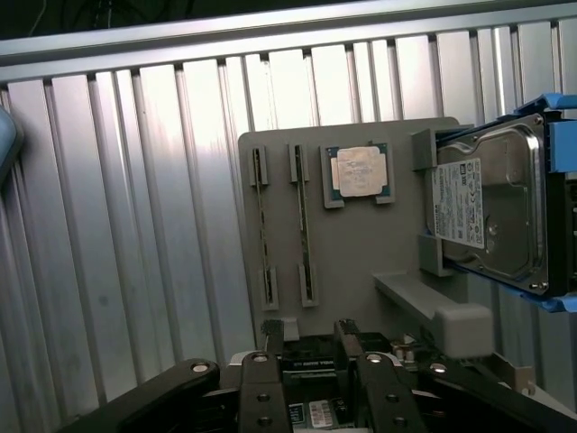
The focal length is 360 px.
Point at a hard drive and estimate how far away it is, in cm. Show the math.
Location: (499, 211)
Edge pixels: (496, 124), (501, 281)
Size in the image = √((501 − 496)² + (281 − 124)²) = 157 px
True size ≈ 9.9 cm
Distance = focal length × true size / size in the image = 360 × 9.9 / 157 = 22.7 cm
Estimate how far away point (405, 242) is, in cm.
33.3
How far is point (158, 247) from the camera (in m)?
0.335
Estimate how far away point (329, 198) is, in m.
0.318
